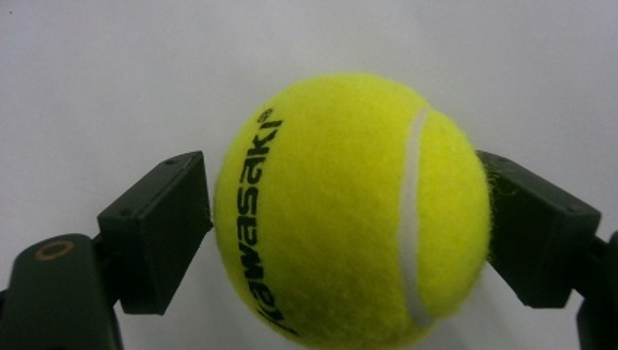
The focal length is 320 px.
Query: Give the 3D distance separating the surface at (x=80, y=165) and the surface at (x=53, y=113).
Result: 24 millimetres
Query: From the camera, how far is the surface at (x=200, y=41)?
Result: 123 millimetres
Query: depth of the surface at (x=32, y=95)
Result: 126 millimetres
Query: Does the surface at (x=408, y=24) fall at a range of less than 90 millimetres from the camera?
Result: no
